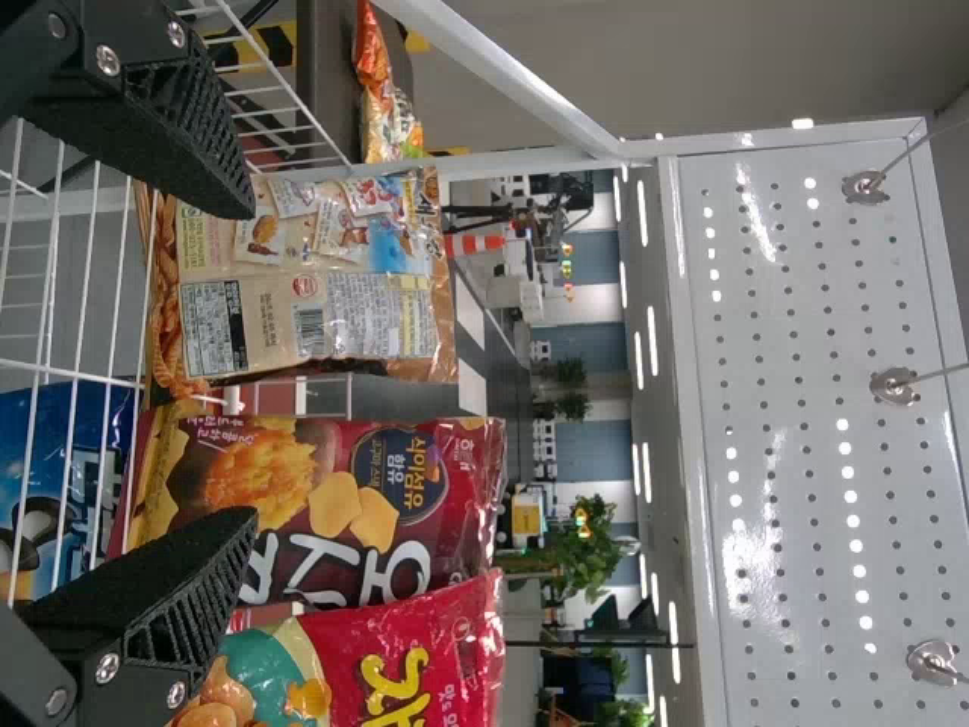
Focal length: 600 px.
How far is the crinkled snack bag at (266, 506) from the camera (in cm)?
38.8
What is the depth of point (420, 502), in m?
0.40
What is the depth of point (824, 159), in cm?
49.8
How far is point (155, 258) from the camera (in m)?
0.39
